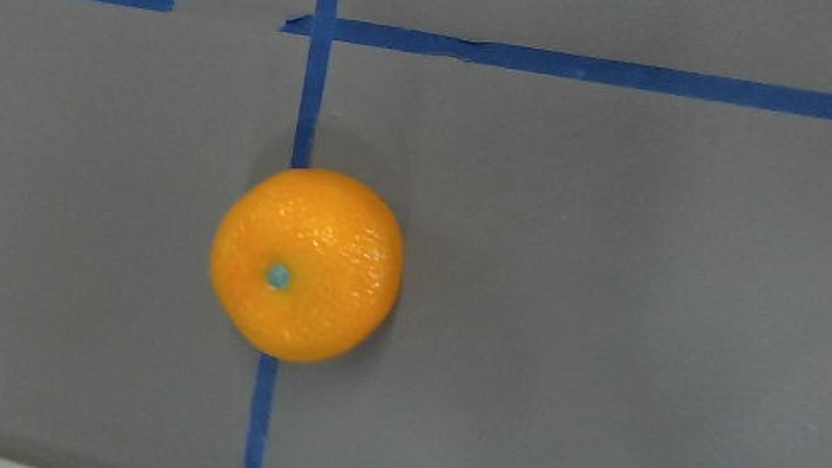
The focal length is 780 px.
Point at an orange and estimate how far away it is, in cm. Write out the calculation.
Location: (309, 249)
Edges: (237, 327), (379, 199)
Span in pixels = √((379 - 237)² + (327 - 199)²) = 191 px
Physical span ≈ 7.3 cm
Depth = focal length × physical span / span in pixels = 780 × 7.3 / 191 = 29.8 cm
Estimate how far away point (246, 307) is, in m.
0.291
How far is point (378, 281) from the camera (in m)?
0.293
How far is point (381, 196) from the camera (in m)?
0.336
